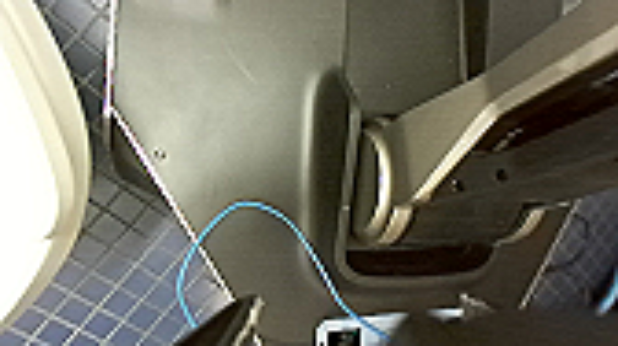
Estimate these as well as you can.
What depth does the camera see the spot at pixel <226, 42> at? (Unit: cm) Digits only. 32.2
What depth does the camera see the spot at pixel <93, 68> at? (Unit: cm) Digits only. 53.3
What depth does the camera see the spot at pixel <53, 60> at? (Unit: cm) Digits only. 18.9
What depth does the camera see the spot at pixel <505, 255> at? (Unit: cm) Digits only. 42.0
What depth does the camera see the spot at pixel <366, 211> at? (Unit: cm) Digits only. 30.9
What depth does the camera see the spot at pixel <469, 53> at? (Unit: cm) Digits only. 44.4
